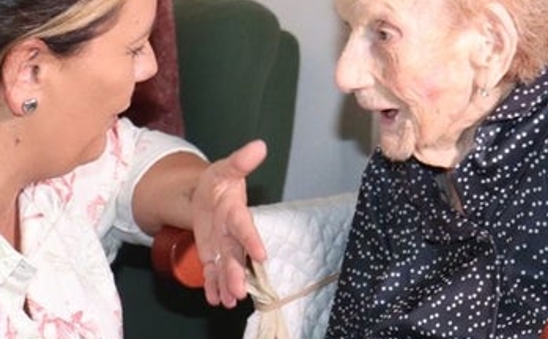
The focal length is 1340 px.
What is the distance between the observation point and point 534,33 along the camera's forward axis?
1.41 meters

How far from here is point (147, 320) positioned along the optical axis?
215 cm

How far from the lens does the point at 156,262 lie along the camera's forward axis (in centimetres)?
157

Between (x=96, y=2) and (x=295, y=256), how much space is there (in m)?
0.50

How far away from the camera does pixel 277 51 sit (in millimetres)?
2206

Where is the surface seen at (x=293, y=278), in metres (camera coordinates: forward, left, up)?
(1.64, -0.02, -0.13)

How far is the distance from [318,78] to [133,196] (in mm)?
948

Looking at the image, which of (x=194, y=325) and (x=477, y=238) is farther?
(x=194, y=325)

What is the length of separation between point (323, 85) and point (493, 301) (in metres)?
1.16

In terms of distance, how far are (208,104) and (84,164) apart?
2.26ft

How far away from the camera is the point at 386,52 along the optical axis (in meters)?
1.43

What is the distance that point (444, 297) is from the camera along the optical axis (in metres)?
1.47

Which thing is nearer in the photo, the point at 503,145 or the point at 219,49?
the point at 503,145

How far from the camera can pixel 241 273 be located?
1.52 meters

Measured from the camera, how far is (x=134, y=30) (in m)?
1.33

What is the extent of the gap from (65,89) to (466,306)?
19.3 inches

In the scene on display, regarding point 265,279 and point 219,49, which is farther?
point 219,49

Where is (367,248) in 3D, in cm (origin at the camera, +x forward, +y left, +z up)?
(161, -11, -9)

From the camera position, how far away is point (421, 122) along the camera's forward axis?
1444mm

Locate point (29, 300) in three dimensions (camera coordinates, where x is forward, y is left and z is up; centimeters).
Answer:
(144, 26, -14)

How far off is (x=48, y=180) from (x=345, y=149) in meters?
1.06
